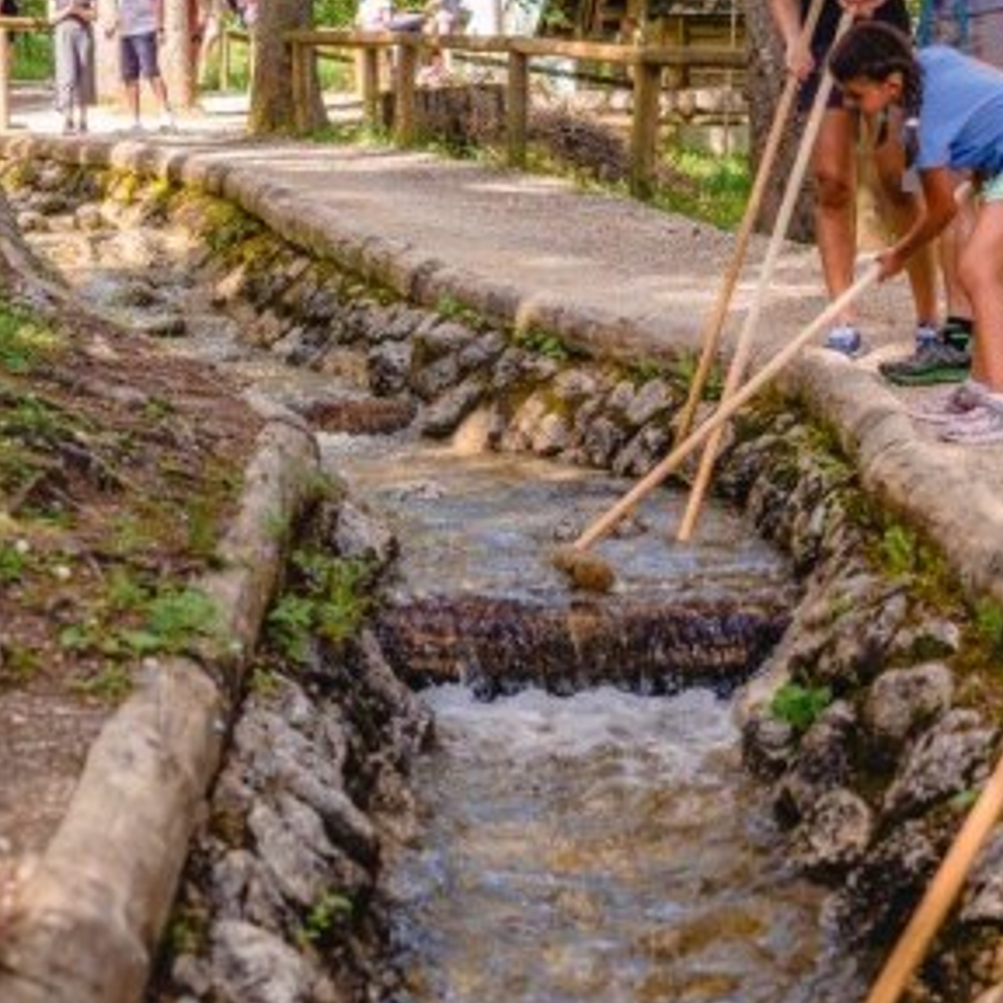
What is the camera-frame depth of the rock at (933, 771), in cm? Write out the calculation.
Edge pixels: (885, 816), (992, 723)
Physical size parallel to the image plane ≈ 30.7 cm
Apparent size = √((992 − 885)² + (816 − 723)²) = 142 px
Focal length ≈ 2130 px
Distance = focal length × physical size ÷ apparent size = 2130 × 30.7 ÷ 142 = 460.5 cm
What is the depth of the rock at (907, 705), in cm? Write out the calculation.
Edge pixels: (864, 733), (946, 664)
Physical size parallel to the image plane ≈ 24.9 cm
Apparent size = √((946 − 864)² + (733 − 664)²) = 107 px
Distance = focal length × physical size ÷ apparent size = 2130 × 24.9 ÷ 107 = 495.7 cm
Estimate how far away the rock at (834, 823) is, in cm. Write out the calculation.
Edge pixels: (792, 831), (875, 830)
Physical size parallel to the image plane ≈ 18.6 cm
Apparent size = √((875 − 792)² + (831 − 830)²) = 83 px
Distance = focal length × physical size ÷ apparent size = 2130 × 18.6 ÷ 83 = 477.3 cm
